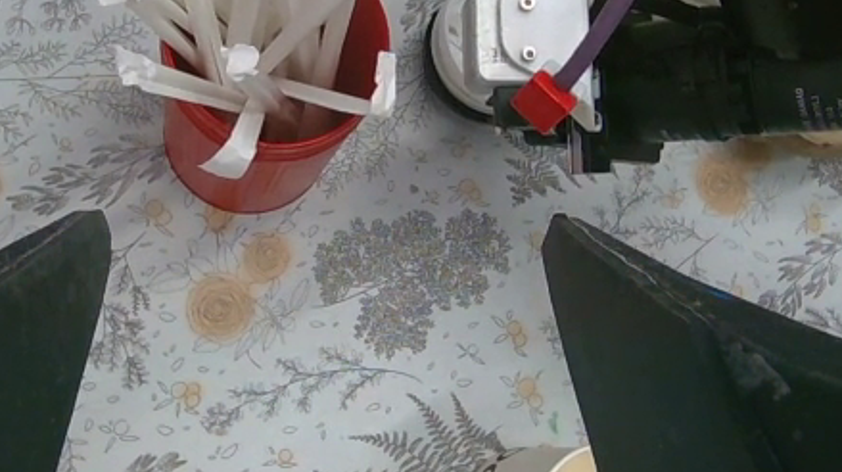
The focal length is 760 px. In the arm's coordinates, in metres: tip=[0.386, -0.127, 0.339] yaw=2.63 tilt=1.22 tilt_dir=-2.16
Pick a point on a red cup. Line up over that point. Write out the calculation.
Red cup: pixel (282, 171)
Where the gripper would land: (220, 344)
Gap right in the image ~ 0.019 m
Gap up in the image ~ 0.075 m
Image right, in the arm's axes = (cos(yaw), sin(yaw)) = (cos(2.63), sin(2.63)) = (-0.872, 0.490)
Image up, in the arm's axes = (-sin(yaw), cos(yaw)) = (-0.490, -0.872)
Move = gap right * image right + gap up * image up = 0.019 * (-0.872, 0.490) + 0.075 * (-0.490, -0.872) = (-0.053, -0.056) m
Target = tip + move = (0.386, -0.127) + (-0.053, -0.056) = (0.333, -0.183) m
Length of the move = sqrt((-0.053)**2 + (-0.056)**2) = 0.077 m
Lined up to begin with (within 0.02 m)? 0.077 >= 0.02, so no
